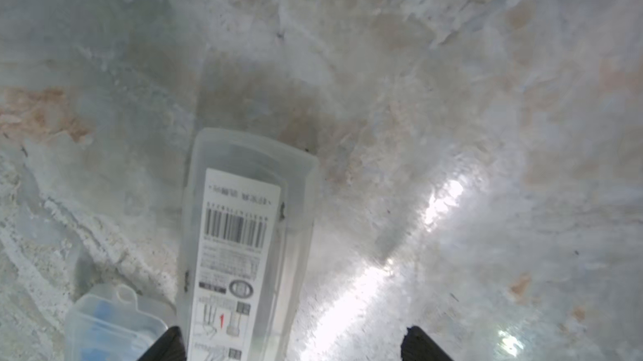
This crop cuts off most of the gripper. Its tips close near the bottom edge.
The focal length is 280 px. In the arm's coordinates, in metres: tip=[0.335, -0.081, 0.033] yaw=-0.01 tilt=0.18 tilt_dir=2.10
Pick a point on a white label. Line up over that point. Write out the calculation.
White label: pixel (241, 200)
Where the gripper would land: (292, 308)
Gap right in the image: about -0.017 m
Gap up in the image: about 0.044 m
Image right, in the arm's axes = (cos(yaw), sin(yaw)) = (cos(-0.01), sin(-0.01)) = (1.000, -0.010)
Image up, in the arm's axes = (-sin(yaw), cos(yaw)) = (0.010, 1.000)
Move = gap right * image right + gap up * image up = -0.017 * (1.000, -0.010) + 0.044 * (0.010, 1.000) = (-0.017, 0.044) m
Target = tip + move = (0.335, -0.081) + (-0.017, 0.044) = (0.318, -0.037) m
Distance to move = sqrt((-0.017)^2 + 0.044^2) = 0.047 m
Lined up before moving (within 0.02 m)? 0.047 >= 0.02, so no
